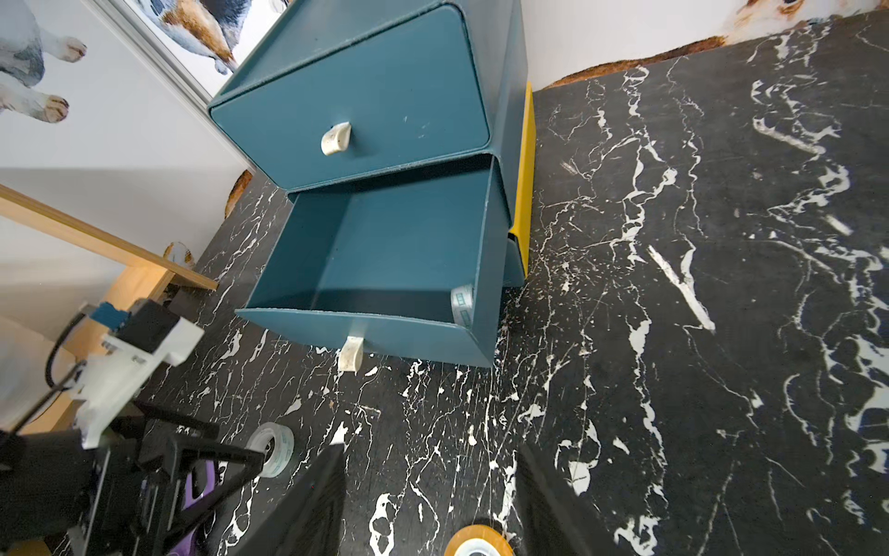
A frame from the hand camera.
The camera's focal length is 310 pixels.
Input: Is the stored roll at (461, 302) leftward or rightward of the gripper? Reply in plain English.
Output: Relative to the gripper, the stored roll at (461, 302) is on the right.
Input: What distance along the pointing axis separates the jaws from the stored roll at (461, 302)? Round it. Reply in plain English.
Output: Measured along the approach axis, the fingertips are short of the stored roll at (461, 302) by 10 centimeters.
